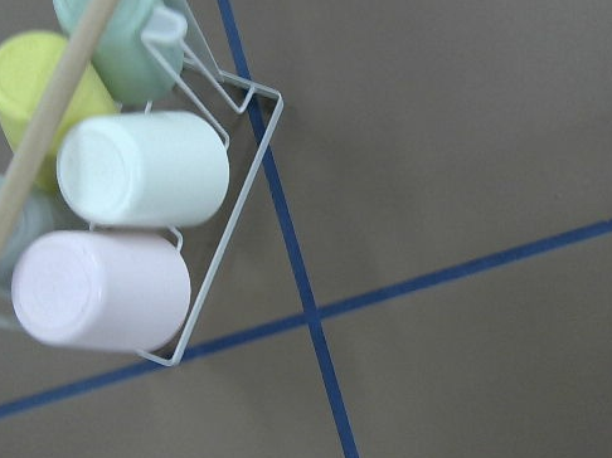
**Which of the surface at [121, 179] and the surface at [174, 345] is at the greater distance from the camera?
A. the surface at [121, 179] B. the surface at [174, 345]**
B

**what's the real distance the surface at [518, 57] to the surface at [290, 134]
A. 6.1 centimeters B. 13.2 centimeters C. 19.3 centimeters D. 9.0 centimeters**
C

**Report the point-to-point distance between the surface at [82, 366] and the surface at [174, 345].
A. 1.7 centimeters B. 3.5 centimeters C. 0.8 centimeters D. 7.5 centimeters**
D

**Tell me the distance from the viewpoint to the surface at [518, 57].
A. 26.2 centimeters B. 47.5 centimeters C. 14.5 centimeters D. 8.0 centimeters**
B

